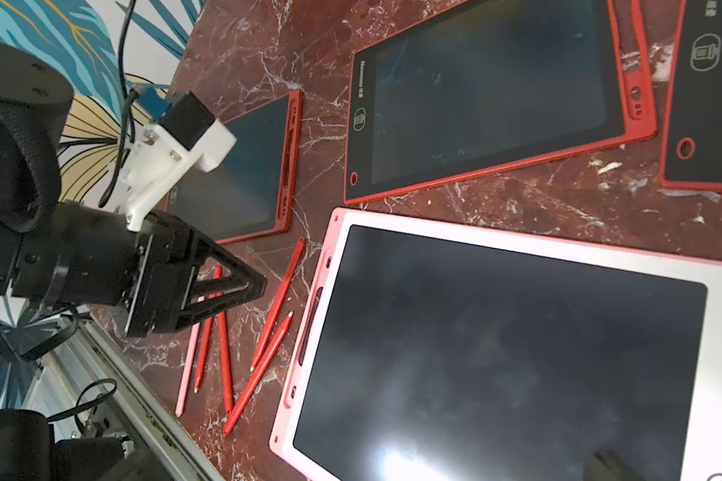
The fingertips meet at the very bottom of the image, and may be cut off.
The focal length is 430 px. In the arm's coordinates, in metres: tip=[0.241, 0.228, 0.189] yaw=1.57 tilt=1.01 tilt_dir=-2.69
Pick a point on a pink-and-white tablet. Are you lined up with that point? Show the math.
Pink-and-white tablet: at (494, 352)
Where the gripper would land if it went straight down: (557, 445)
Gap right in the image ≈ -0.028 m
Gap up in the image ≈ 0.046 m
Image right, in the arm's axes = (cos(yaw), sin(yaw)) = (cos(1.57), sin(1.57)) = (0.001, 1.000)
Image up, in the arm's axes = (-sin(yaw), cos(yaw)) = (-1.000, 0.001)
Move = gap right × image right + gap up × image up = -0.028 × (0.001, 1.000) + 0.046 × (-1.000, 0.001) = (-0.046, -0.028) m
New position = tip + move = (0.241, 0.228) + (-0.046, -0.028) = (0.195, 0.200) m
Length of the move = √((-0.046)² + (-0.028)²) = 0.054 m
Lined up (within 0.02 m)? 0.054 ≥ 0.02, so no
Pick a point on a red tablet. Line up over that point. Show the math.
Red tablet: at (515, 81)
Where the gripper would land if it went straight down: (557, 445)
Gap right in the image ≈ 0.009 m, ignoring height (the point only appears left of the landing spot because of the viewpoint)
Gap up in the image ≈ 0.213 m
Image right, in the arm's axes = (cos(yaw), sin(yaw)) = (cos(1.57), sin(1.57)) = (0.001, 1.000)
Image up, in the arm's axes = (-sin(yaw), cos(yaw)) = (-1.000, 0.001)
Move = gap right × image right + gap up × image up = 0.009 × (0.001, 1.000) + 0.213 × (-1.000, 0.001) = (-0.213, 0.009) m
New position = tip + move = (0.241, 0.228) + (-0.213, 0.009) = (0.028, 0.237) m
Length of the move = √((-0.213)² + 0.009²) = 0.213 m
Lined up before the move (within 0.02 m)? 0.213 ≥ 0.02, so no
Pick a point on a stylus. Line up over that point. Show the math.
Stylus: at (273, 347)
Where the gripper would land if it went straight down: (557, 445)
Gap right in the image ≈ -0.221 m
Gap up in the image ≈ 0.064 m
Image right, in the arm's axes = (cos(yaw), sin(yaw)) = (cos(1.57), sin(1.57)) = (0.001, 1.000)
Image up, in the arm's axes = (-sin(yaw), cos(yaw)) = (-1.000, 0.001)
Move = gap right × image right + gap up × image up = -0.221 × (0.001, 1.000) + 0.064 × (-1.000, 0.001) = (-0.064, -0.221) m
New position = tip + move = (0.241, 0.228) + (-0.064, -0.221) = (0.177, 0.007) m
Length of the move = √((-0.064)² + (-0.221)²) = 0.230 m
Lined up before the move (within 0.02 m)? 0.230 ≥ 0.02, so no
